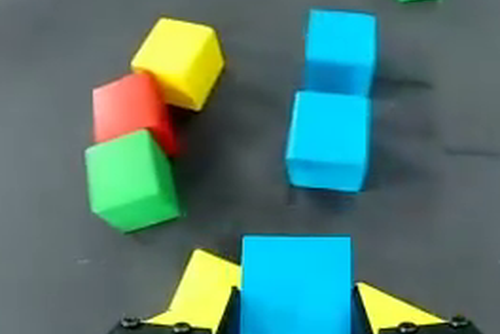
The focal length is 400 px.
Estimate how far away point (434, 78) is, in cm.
20.2
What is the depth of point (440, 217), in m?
0.169
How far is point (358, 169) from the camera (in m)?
0.153
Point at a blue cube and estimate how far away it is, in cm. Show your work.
Position in the image: (294, 295)
Edges: (241, 289), (351, 292)
Span in pixels = √((351 - 241)² + (292 - 289)²) = 110 px
Actual span ≈ 2.9 cm
Depth = focal length · actual span / span in pixels = 400 · 2.9 / 110 = 10.5 cm
